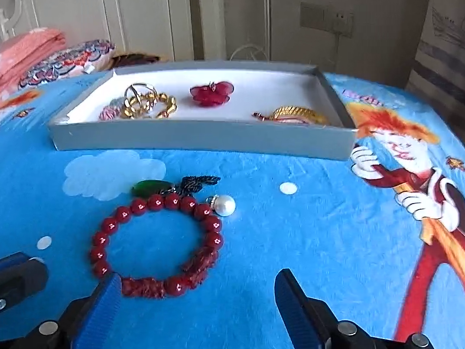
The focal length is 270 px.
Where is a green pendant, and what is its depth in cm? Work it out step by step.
Location: (143, 189)
Edge pixels: (131, 193), (167, 181)
Size in the image = √((167 - 131)² + (193 - 181)²) = 38 px
True size ≈ 2.8 cm
Depth = focal length × true size / size in the image = 270 × 2.8 / 38 = 19.9 cm
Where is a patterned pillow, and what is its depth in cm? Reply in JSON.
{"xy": [87, 57], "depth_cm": 68.3}
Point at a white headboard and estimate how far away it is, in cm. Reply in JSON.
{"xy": [111, 2], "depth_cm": 81.1}
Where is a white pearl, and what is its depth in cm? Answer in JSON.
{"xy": [222, 204], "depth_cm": 16.7}
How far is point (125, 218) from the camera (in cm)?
17.2
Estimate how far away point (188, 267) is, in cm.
14.6
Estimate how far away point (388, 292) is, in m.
0.12
